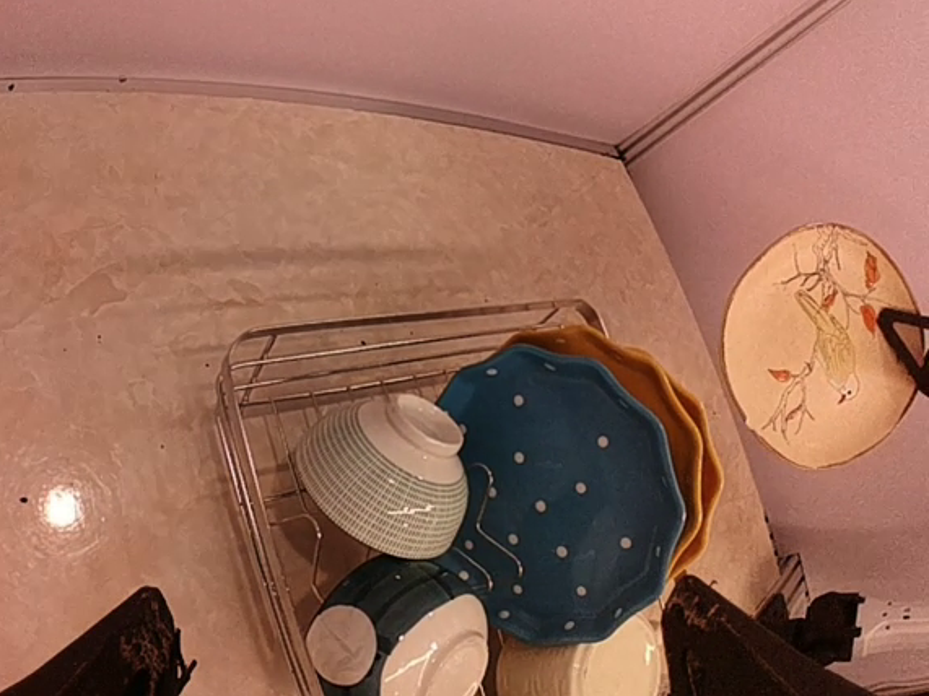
**Question:** If a hand at the photo's centre retreats from the tan floral plate near (819,384), does it go left or right? Return JSON.
**Answer:** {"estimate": "left"}

**Question:** If the wrist turned the camera toward the yellow plate near (633,368), would it be turning right or left? Return JSON.
**Answer:** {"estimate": "right"}

